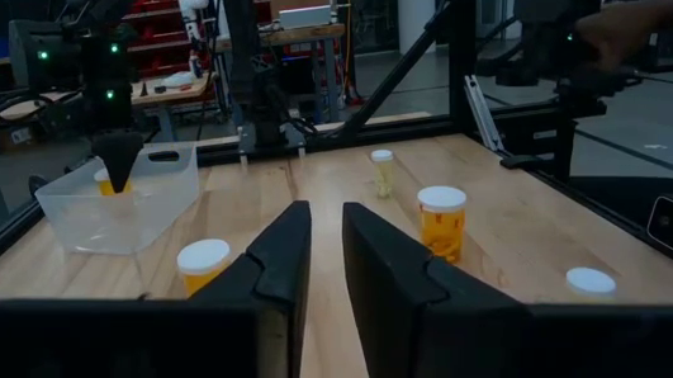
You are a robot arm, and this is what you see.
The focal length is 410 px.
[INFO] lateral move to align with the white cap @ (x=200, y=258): left 0.091 meters
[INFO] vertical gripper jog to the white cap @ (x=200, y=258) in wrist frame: down 0.146 meters
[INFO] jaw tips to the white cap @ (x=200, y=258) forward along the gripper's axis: 0.198 meters
